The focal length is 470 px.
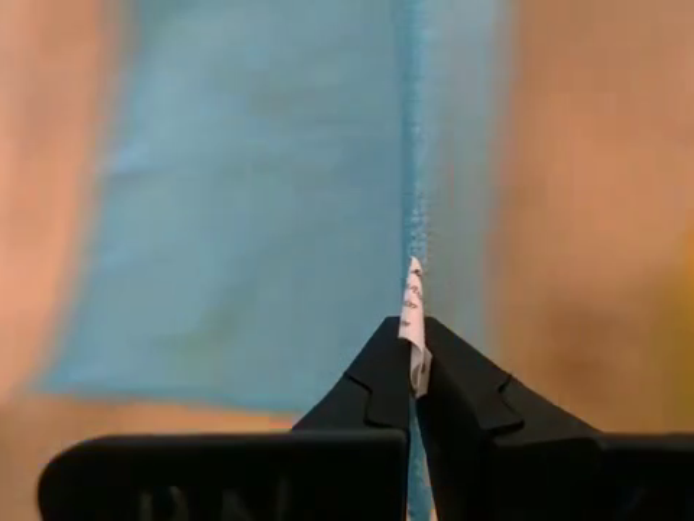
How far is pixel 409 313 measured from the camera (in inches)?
4.00

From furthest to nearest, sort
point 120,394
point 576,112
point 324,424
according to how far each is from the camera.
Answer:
point 120,394, point 576,112, point 324,424

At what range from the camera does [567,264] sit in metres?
0.219

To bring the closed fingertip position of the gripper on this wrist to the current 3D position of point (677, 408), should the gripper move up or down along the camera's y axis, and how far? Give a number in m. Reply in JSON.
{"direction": "down", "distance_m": 0.042}

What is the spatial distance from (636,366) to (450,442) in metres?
0.172

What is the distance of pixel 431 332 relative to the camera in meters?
0.097

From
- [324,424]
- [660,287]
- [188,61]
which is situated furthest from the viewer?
[188,61]

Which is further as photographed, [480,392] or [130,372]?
[130,372]

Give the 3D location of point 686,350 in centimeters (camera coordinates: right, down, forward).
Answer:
(14.6, 3.9, 19.4)

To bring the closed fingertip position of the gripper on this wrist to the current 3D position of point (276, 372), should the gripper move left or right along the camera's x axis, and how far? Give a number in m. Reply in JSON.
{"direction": "left", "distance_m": 0.051}

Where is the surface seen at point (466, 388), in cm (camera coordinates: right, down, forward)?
(1.8, 2.0, 7.1)

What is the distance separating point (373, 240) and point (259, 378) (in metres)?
0.095

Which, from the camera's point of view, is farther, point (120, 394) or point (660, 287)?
point (120, 394)

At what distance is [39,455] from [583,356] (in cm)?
30.2

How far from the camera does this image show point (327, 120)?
282 mm

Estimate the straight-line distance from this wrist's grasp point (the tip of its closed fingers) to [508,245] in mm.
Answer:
141

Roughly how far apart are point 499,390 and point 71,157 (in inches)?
14.08

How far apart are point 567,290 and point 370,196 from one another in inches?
4.42

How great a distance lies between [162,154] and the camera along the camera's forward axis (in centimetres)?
31.4

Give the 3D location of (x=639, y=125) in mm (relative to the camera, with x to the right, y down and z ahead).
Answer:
(146, -68, 227)

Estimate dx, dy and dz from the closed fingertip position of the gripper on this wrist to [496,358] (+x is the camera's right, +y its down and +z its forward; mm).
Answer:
(56, 26, 108)

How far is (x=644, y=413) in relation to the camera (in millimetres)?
193

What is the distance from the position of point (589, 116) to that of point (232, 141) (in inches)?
8.15

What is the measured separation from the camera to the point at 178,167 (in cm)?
30.6

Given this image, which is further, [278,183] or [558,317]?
[278,183]

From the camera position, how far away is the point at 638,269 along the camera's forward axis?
209 millimetres

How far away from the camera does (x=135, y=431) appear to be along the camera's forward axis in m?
0.262
